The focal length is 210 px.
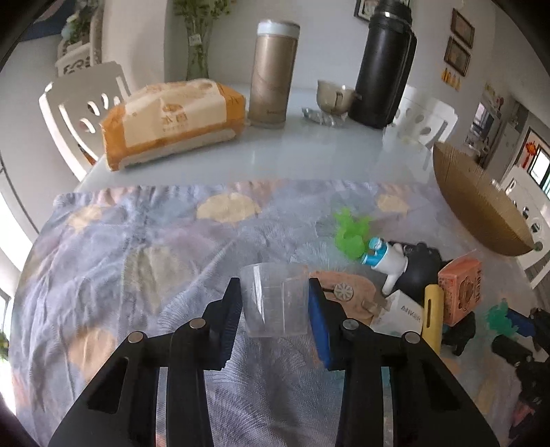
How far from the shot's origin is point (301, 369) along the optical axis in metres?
0.10

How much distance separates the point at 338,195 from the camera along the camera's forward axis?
22.1 cm

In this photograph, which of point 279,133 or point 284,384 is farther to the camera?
point 279,133

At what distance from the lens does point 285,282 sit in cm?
11.2

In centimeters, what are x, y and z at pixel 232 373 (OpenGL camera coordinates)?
(-2.2, -8.1, -9.8)

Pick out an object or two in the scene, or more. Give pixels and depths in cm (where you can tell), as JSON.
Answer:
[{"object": "clear plastic cup", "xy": [274, 298]}, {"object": "patterned tablecloth", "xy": [137, 261], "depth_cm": 13.4}]

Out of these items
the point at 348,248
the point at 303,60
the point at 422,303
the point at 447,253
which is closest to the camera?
the point at 422,303

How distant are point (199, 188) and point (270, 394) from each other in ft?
0.61

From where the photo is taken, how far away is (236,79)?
68.5 centimetres

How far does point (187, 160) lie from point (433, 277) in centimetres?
28.7

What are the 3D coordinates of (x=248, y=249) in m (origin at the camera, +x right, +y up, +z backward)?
(-0.018, -0.015, -0.157)

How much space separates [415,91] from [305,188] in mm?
822

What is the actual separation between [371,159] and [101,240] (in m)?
0.38

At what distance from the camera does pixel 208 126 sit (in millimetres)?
243

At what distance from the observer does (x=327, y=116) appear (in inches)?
16.96

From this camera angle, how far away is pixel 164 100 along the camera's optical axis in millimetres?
204

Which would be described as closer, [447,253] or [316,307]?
[316,307]

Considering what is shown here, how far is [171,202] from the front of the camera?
0.598 ft
